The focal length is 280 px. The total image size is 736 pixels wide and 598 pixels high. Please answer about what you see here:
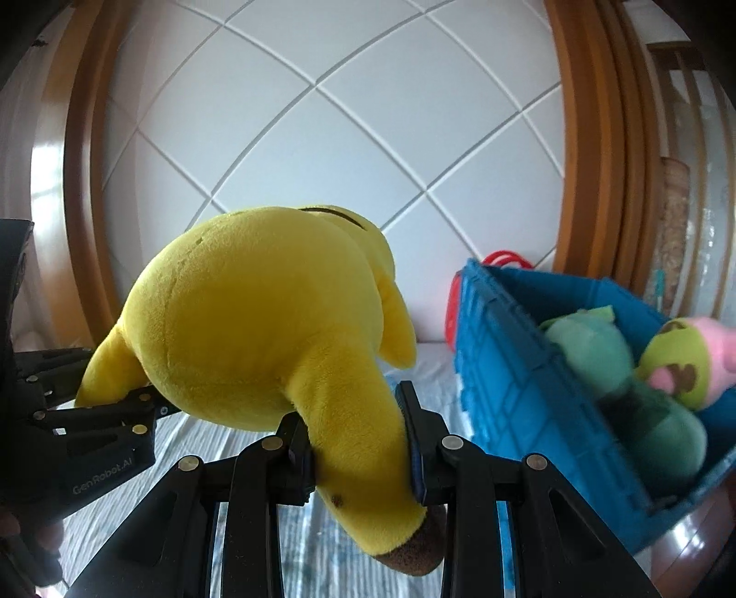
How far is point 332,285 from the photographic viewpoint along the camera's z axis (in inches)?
4.27

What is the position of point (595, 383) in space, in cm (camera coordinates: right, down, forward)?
(20.5, 6.2, 18.1)

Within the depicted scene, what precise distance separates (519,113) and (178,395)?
3.134 feet

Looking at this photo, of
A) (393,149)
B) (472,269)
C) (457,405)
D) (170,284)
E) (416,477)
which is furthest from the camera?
(393,149)

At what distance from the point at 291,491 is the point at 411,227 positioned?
29.12 inches

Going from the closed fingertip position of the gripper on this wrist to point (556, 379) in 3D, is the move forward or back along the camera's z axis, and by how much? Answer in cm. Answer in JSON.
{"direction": "forward", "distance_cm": 7.2}

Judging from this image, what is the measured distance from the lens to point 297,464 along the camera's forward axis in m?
0.074

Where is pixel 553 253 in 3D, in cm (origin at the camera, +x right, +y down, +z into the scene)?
(62.3, -19.5, 75.9)

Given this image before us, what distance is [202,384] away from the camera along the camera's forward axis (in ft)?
0.308

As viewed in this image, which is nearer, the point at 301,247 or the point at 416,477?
the point at 416,477

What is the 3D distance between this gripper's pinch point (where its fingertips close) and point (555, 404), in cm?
17.4

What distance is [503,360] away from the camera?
0.304 metres

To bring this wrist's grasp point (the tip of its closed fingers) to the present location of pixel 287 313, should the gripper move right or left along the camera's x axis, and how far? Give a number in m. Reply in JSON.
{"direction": "left", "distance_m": 0.027}

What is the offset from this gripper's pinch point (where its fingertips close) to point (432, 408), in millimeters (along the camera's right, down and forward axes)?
(151, 169, 444)

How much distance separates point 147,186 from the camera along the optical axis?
0.625 metres

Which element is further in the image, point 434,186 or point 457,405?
point 434,186

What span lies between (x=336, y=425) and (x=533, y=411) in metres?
0.218

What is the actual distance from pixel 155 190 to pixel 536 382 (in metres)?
0.992

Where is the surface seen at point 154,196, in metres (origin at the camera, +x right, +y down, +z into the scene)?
(-0.633, -0.357, 0.641)

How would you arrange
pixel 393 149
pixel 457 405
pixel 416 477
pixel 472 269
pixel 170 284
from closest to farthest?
pixel 416 477, pixel 170 284, pixel 472 269, pixel 457 405, pixel 393 149

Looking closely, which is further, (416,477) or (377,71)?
(377,71)

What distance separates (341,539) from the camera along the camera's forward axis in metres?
0.311

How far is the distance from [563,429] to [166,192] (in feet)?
3.243

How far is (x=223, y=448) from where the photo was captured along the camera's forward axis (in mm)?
448

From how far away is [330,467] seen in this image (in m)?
0.079

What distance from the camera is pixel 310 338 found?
0.099 metres

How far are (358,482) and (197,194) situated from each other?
0.843 m
